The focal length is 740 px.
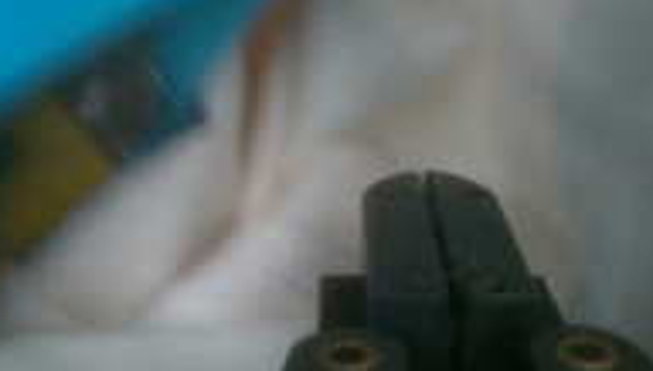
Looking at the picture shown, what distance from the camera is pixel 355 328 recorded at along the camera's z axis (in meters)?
0.07

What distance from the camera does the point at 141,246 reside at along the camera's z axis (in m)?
0.17

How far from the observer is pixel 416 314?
0.08 meters

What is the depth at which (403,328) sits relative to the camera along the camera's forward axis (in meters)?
0.08

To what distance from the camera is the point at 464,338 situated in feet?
0.25

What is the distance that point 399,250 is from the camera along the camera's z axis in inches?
3.42
